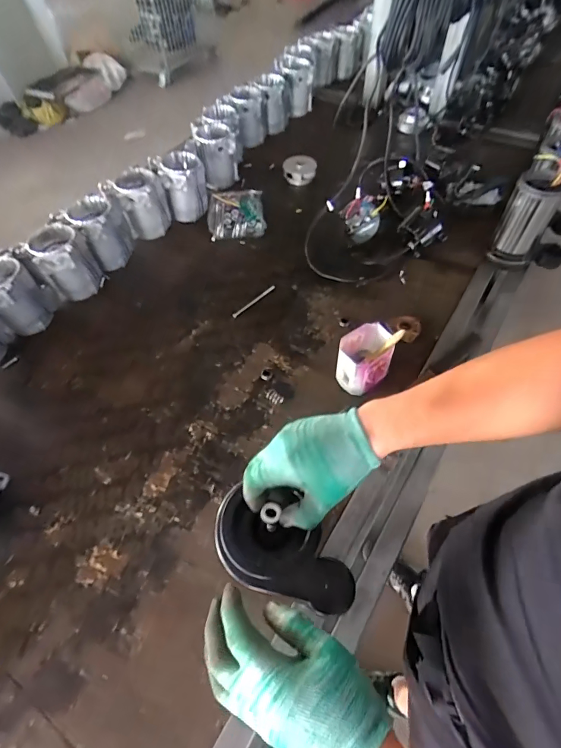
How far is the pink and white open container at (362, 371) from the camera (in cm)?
72.9
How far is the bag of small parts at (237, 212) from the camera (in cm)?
106.0
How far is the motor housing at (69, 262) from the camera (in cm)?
88.2
